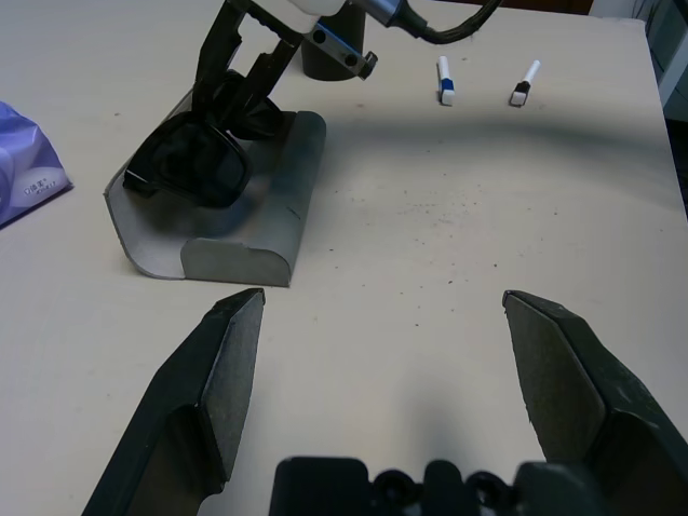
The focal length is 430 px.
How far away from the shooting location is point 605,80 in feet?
1.364

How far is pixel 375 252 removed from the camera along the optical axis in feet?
0.771

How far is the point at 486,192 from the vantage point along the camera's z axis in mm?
276

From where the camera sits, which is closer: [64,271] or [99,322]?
[99,322]

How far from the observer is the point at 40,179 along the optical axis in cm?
25.6

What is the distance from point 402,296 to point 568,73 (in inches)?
14.20

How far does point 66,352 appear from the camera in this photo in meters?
0.187

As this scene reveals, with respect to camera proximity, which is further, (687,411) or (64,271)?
(64,271)

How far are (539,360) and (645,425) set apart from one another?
3.0 centimetres

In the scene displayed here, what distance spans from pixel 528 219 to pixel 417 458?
164 millimetres

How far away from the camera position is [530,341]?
4.07 inches

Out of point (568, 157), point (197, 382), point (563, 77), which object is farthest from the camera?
point (563, 77)

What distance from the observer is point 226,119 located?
0.759ft

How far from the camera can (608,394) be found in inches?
2.93

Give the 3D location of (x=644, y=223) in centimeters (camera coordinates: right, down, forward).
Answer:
(18.0, -2.0, 25.2)

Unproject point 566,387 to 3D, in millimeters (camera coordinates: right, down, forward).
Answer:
(45, 26, 86)

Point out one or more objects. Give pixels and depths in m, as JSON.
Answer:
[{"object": "case", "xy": [273, 182], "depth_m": 0.239}]

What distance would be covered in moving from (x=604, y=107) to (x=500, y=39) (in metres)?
0.196
